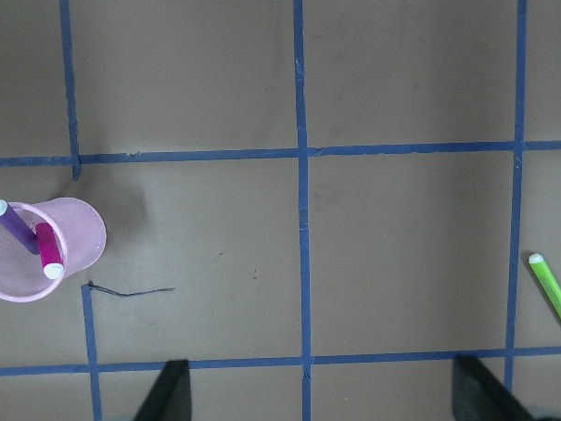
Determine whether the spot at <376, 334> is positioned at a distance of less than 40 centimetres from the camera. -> no
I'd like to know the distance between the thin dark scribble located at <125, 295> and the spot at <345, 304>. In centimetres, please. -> It's about 24.9 centimetres.
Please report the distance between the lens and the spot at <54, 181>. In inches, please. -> Around 18.6 inches.
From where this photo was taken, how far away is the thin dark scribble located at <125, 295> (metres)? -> About 0.487 metres from the camera.
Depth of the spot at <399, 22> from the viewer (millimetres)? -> About 454 millimetres from the camera.
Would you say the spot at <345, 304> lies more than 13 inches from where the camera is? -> yes
